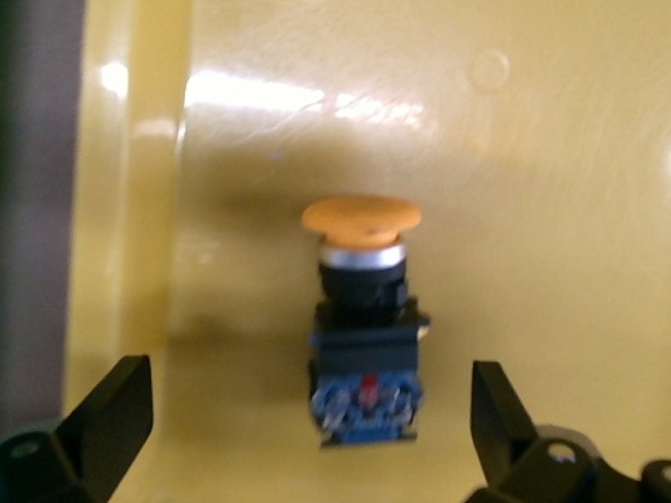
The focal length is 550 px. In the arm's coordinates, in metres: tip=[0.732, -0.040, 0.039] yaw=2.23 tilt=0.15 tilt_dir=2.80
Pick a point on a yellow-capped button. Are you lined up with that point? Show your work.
Yellow-capped button: at (353, 222)
Where the gripper would land: (314, 360)
Offset right in the image ~ 0.013 m
Offset up in the image ~ 0.043 m
Image right, in the arm's axes = (cos(yaw), sin(yaw)) = (cos(2.23), sin(2.23)) = (-0.612, 0.790)
Image up, in the arm's axes = (-sin(yaw), cos(yaw)) = (-0.790, -0.612)
Move = offset right * image right + offset up * image up = 0.013 * (-0.612, 0.790) + 0.043 * (-0.790, -0.612) = (-0.042, -0.016) m
Goal = tip + move = (0.732, -0.040) + (-0.042, -0.016) = (0.690, -0.056) m
Length of the move = sqrt((-0.042)**2 + (-0.016)**2) = 0.045 m
Lined up (within 0.02 m)? 0.045 >= 0.02, so no
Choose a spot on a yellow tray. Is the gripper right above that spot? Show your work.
Yellow tray: at (513, 34)
Where the gripper would land: (314, 360)
Offset right in the image ~ 0.077 m
Offset up in the image ~ 0.110 m
Image right, in the arm's axes = (cos(yaw), sin(yaw)) = (cos(2.23), sin(2.23)) = (-0.612, 0.790)
Image up, in the arm's axes = (-sin(yaw), cos(yaw)) = (-0.790, -0.612)
Move = offset right * image right + offset up * image up = 0.077 * (-0.612, 0.790) + 0.110 * (-0.790, -0.612) = (-0.134, -0.006) m
Goal = tip + move = (0.732, -0.040) + (-0.134, -0.006) = (0.598, -0.046) m
Length of the move = sqrt((-0.134)**2 + (-0.006)**2) = 0.134 m
Lined up (within 0.02 m)? 0.134 >= 0.02, so no
